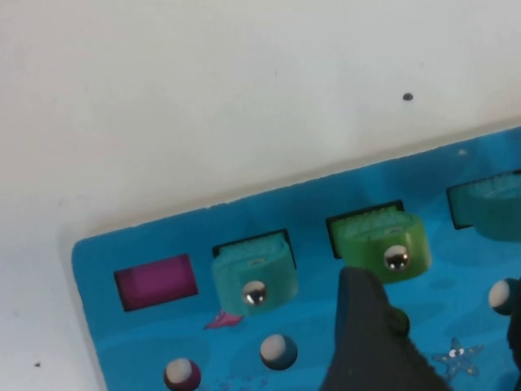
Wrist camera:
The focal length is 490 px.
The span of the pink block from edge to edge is 1.4 cm.
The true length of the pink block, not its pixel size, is 2.6 cm.
